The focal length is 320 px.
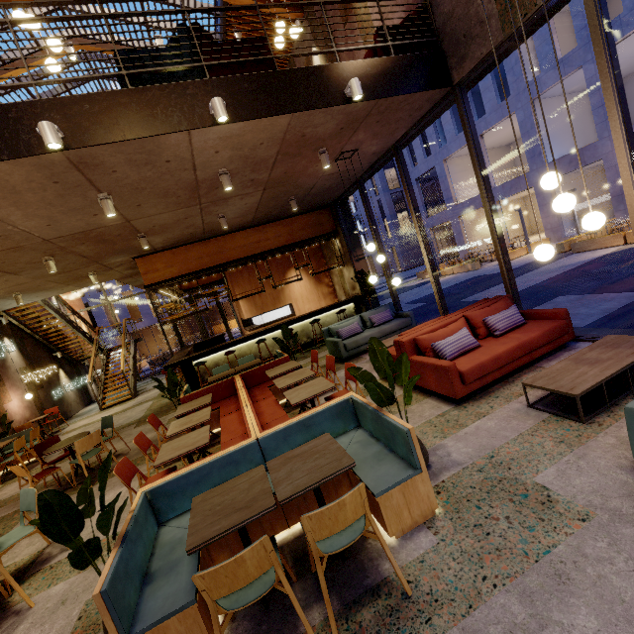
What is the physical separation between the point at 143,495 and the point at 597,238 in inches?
719

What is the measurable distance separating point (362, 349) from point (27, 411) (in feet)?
38.8

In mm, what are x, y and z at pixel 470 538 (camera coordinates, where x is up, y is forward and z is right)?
(-1663, 2381, 1150)

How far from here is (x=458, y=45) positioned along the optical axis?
5133mm

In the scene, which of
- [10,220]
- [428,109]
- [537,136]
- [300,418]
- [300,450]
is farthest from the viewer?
[537,136]

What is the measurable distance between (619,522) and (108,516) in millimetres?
3615

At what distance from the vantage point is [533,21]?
13.9ft

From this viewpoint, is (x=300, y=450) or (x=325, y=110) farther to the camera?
(x=325, y=110)

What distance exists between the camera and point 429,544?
2.44 metres

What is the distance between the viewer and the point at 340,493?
10.5ft

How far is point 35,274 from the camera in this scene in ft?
26.7

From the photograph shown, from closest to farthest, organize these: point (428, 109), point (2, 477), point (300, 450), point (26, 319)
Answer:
point (300, 450), point (428, 109), point (2, 477), point (26, 319)

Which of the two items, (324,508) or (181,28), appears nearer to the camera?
(324,508)

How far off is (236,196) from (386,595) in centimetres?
735

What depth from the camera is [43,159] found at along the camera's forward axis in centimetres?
383

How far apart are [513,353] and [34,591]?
6.35 m

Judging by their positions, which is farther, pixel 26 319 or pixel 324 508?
pixel 26 319

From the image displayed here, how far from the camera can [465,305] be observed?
11719 mm

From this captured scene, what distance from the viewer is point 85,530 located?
4.26 metres

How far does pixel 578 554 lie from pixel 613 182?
75.4ft

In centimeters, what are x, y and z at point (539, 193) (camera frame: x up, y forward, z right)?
(821, 2109, 1480)

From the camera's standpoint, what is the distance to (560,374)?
11.7 feet

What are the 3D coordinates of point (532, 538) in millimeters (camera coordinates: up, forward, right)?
(-1558, 2230, 1516)
